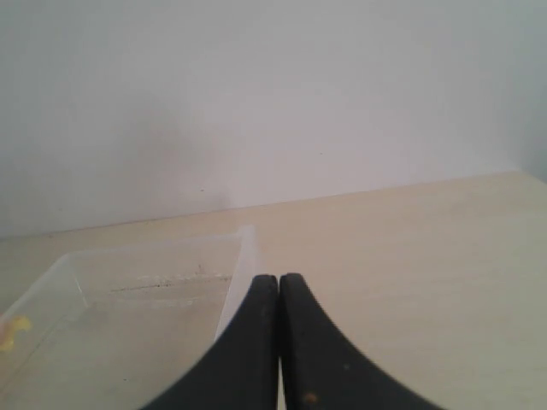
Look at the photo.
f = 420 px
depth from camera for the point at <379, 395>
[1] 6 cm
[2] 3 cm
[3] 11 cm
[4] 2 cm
1
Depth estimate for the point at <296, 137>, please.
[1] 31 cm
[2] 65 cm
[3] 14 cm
2
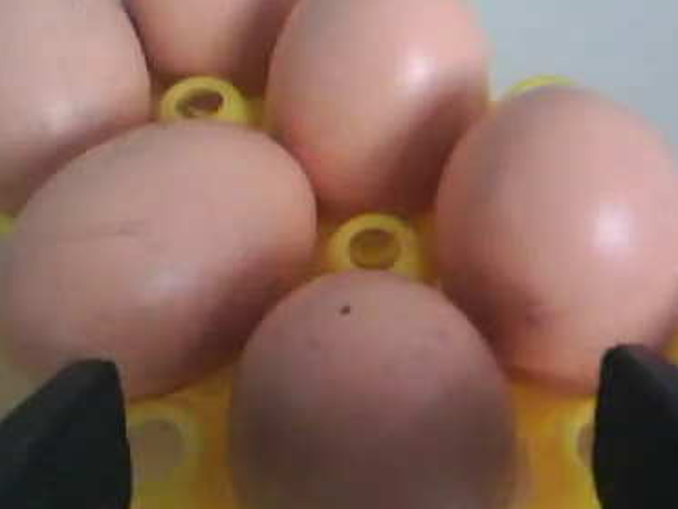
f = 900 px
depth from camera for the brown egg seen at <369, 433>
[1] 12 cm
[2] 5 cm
1
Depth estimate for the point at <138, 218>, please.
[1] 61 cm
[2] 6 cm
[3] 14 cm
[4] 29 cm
3
